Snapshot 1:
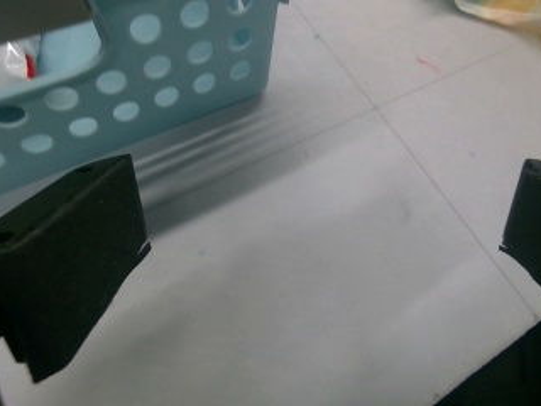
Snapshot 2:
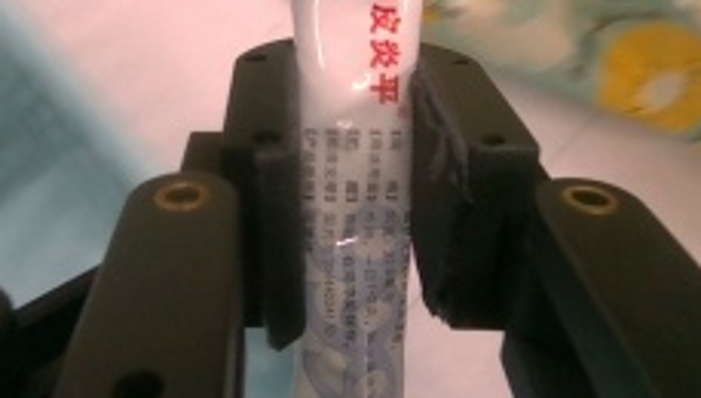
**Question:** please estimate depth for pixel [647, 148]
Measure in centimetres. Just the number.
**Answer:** 25.3

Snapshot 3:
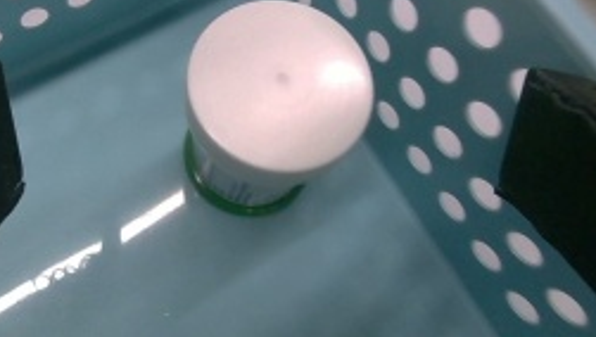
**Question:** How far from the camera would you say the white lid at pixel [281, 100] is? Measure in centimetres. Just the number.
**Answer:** 10.8

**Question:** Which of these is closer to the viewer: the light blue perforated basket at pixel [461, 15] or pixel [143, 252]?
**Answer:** light blue perforated basket at pixel [461, 15]

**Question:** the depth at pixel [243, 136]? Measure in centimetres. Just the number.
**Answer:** 10.5

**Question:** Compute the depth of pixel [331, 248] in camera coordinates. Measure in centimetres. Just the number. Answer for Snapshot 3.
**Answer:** 15.7

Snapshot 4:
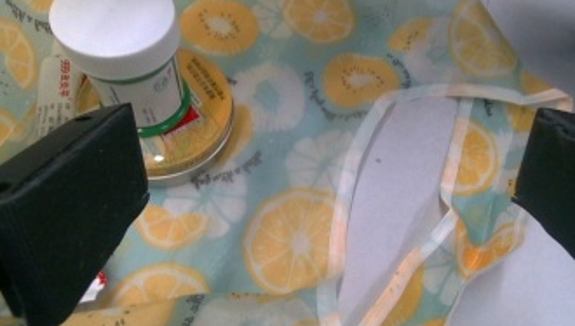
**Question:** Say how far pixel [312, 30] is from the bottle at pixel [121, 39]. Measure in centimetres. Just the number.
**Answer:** 14.1

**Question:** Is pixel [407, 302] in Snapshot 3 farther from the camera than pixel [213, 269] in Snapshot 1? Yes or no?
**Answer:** yes

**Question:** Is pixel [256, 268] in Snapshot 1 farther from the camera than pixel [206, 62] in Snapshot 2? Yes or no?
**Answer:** no

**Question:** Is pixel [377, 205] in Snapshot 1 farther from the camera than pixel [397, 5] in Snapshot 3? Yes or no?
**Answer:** yes

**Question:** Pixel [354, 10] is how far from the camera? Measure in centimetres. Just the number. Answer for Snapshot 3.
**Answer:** 13.8

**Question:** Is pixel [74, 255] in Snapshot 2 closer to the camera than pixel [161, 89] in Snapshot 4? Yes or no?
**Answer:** no

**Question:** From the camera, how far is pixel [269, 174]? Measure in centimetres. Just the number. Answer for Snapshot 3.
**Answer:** 10.6

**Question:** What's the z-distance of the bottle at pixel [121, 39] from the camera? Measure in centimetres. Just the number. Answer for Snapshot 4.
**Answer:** 12.8

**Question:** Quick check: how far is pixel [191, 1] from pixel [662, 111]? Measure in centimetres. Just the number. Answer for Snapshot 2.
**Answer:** 16.6

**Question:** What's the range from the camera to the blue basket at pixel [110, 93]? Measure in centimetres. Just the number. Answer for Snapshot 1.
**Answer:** 12.4

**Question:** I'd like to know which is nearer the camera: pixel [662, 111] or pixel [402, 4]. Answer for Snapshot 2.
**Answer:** pixel [402, 4]

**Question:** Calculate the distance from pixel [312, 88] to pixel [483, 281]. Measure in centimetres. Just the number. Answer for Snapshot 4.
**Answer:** 13.6

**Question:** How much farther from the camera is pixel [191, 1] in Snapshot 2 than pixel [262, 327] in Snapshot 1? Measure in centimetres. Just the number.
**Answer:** 10.7

